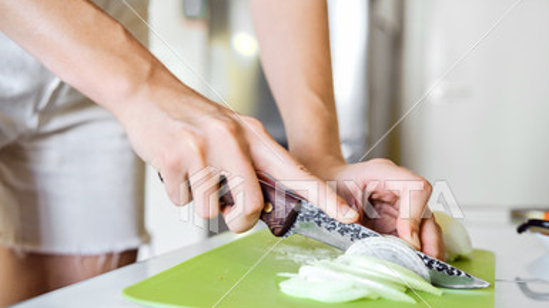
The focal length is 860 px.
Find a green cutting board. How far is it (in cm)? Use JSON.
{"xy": [263, 298], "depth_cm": 71.1}
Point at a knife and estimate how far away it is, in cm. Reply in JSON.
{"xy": [334, 231], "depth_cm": 82.8}
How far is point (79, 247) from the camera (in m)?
0.99
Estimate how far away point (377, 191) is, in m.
0.91
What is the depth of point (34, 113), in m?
0.91
